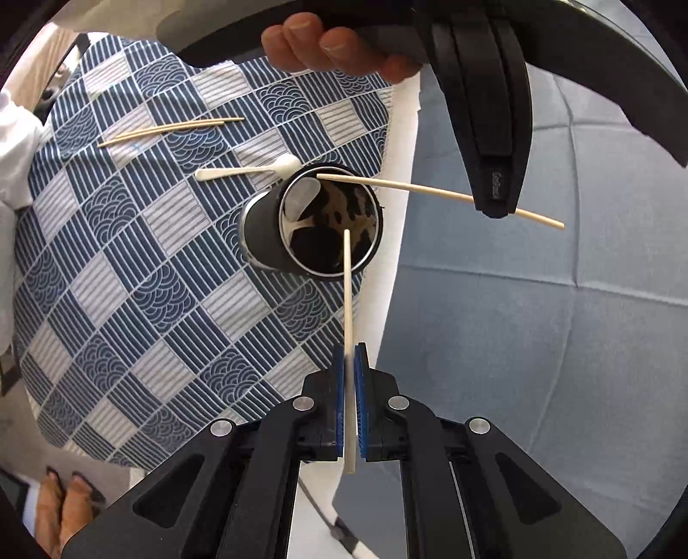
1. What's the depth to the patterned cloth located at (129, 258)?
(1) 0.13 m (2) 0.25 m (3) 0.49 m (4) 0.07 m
(2) 0.25 m
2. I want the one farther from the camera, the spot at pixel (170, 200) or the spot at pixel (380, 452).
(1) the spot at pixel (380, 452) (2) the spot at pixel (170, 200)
(2) the spot at pixel (170, 200)
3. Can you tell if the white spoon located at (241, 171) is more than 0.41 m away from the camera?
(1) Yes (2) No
(2) No
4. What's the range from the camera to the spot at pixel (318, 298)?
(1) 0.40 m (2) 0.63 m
(1) 0.40 m
